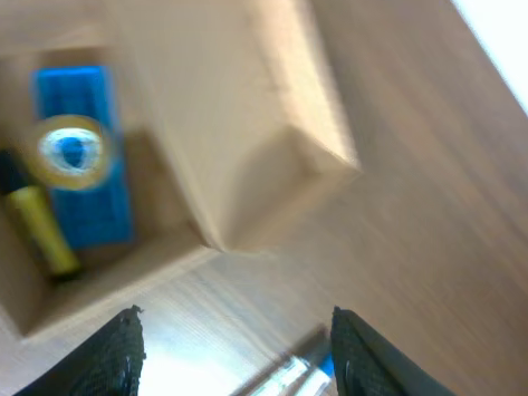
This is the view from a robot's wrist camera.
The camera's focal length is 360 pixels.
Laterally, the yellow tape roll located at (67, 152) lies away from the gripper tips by 0.13 meters left.
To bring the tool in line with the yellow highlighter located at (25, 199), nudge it left.
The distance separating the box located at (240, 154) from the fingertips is 0.19 meters.
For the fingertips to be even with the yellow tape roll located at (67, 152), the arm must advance 0.19 meters.
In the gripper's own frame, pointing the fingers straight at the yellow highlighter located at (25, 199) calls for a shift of 0.17 meters left and 0.05 meters down.
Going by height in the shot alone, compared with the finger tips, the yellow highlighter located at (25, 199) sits higher.
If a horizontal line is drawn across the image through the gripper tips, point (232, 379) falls below it.
